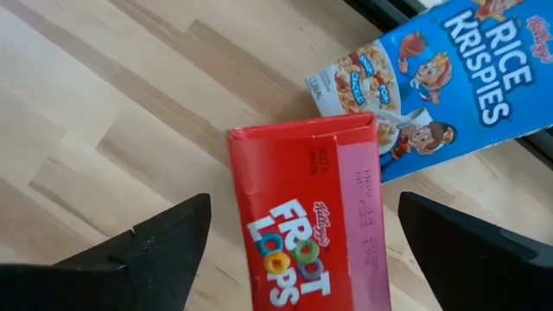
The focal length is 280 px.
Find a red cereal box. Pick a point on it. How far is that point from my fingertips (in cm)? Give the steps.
Where the fingertips would meet: at (309, 204), depth ≈ 10.9 cm
Red cereal box: at (312, 215), depth ≈ 7.8 cm
Ahead = object depth − fingertip depth = 7.8 − 10.9 = -3.1 cm
Right of the fingertips ≈ -0.2 cm
Down from the fingertips ≈ -0.2 cm
Distance = √(ahead² + right² + down²) = √((-3.1)² + (-0.2)² + (-0.2)²) = 3.1 cm
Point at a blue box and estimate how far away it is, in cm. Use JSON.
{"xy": [449, 78], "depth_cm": 14.1}
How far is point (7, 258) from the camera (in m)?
0.19
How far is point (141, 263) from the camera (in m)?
0.06
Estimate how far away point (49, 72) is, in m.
0.19
